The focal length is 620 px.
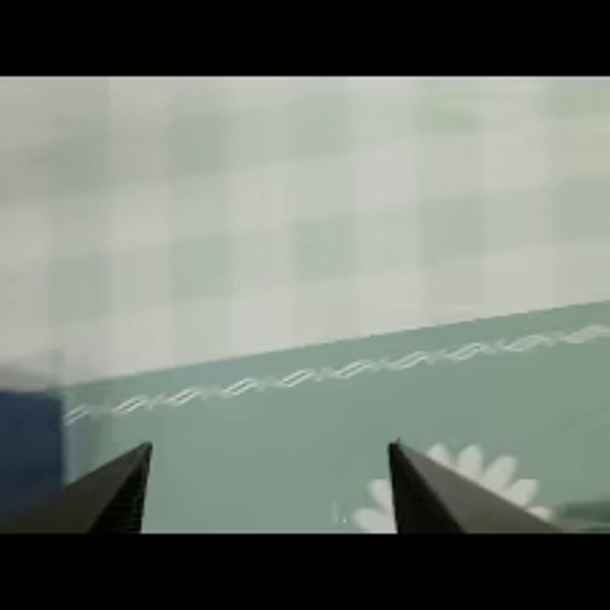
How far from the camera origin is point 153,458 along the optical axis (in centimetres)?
41.9

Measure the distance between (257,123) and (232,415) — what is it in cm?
20.7

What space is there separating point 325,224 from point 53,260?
0.194 m

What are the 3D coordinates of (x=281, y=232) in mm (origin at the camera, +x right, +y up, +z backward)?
(12, 74, -435)

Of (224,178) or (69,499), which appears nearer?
(69,499)

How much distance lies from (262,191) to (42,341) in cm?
18.7

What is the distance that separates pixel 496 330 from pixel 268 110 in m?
0.221

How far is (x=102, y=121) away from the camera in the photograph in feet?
1.482

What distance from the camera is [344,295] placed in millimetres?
427

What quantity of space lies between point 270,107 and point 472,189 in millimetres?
153

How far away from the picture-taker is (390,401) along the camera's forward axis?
1.360ft

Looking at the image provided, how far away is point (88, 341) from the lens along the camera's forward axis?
0.434 m

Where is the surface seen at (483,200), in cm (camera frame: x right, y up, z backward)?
(15.0, 9.5, -42.8)

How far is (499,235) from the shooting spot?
16.70 inches

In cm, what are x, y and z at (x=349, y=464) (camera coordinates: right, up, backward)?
(5.6, -8.2, -41.0)

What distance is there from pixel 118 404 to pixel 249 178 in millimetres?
182

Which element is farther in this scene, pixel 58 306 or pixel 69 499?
pixel 58 306

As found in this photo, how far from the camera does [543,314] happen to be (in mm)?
413

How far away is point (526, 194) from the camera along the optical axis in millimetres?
427

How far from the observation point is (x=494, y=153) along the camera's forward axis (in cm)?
43.2
